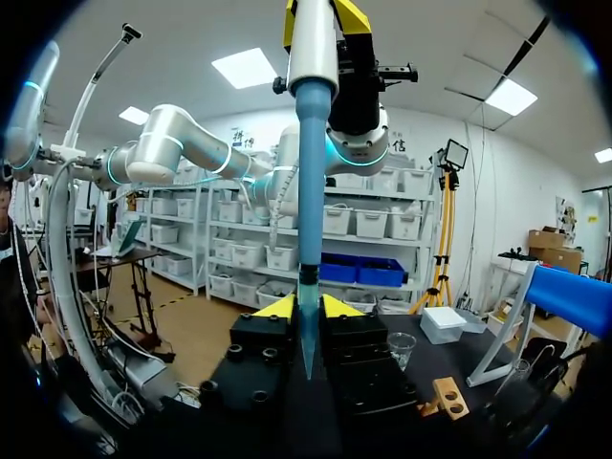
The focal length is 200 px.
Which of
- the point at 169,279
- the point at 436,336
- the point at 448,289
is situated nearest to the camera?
the point at 436,336

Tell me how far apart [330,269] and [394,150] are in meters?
1.589

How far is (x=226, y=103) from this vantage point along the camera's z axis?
239.3 cm

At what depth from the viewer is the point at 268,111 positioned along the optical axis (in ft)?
8.380

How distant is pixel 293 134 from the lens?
33.8 centimetres

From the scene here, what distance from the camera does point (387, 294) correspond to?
2082mm

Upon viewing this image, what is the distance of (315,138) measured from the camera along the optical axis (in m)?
0.078

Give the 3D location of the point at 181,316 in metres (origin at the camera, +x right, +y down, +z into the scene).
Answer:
(-1.295, 0.934, 1.565)

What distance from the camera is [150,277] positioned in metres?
2.281

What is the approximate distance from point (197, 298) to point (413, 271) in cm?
259.8

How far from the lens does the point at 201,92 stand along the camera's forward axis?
2.014 meters

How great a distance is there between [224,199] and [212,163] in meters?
2.199

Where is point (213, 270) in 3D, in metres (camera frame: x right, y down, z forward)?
(-1.202, 0.587, 2.270)

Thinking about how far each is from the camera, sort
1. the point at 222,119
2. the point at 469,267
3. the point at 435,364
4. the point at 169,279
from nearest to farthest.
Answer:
the point at 435,364 < the point at 469,267 < the point at 169,279 < the point at 222,119

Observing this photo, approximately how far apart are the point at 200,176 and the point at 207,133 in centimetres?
211.4

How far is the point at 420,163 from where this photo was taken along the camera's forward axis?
82.74 inches

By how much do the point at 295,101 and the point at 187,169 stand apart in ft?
5.618

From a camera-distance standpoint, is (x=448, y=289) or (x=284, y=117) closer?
(x=448, y=289)

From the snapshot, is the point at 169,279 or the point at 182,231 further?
the point at 182,231

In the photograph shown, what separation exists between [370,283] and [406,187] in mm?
926

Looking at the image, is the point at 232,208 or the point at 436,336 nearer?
the point at 436,336

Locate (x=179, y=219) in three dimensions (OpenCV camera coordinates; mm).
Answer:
(-1651, -47, 2166)

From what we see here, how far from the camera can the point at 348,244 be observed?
2308 mm
